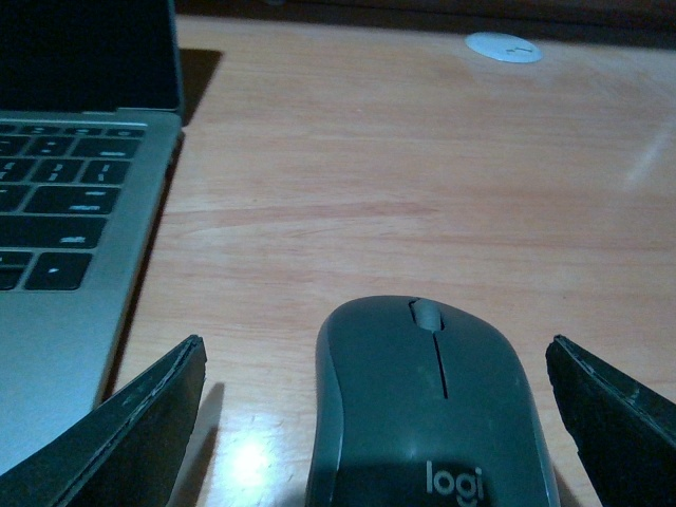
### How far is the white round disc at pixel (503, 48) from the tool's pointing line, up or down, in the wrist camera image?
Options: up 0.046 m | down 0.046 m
up 0.046 m

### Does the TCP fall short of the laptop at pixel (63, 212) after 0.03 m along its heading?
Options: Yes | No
Yes

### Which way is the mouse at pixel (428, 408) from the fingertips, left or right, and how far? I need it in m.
right 0.012 m

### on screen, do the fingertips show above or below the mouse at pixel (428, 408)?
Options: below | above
above

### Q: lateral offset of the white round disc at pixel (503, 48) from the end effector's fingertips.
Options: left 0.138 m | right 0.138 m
right 0.138 m

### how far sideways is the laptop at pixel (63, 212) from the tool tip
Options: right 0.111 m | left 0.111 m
left 0.111 m

